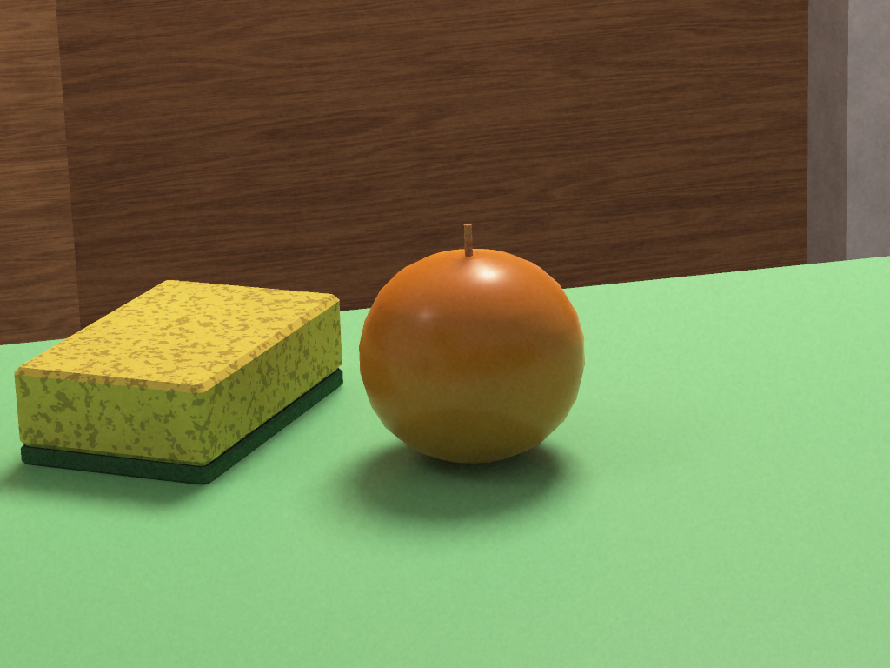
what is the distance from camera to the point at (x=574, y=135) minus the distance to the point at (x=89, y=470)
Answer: The point at (x=574, y=135) sits 233.2 centimetres further back.
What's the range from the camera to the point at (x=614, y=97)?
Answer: About 323.1 centimetres from the camera.
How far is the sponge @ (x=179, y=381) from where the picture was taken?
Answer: It's about 87.8 centimetres away.
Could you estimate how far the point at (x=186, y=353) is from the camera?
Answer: About 90.5 centimetres.
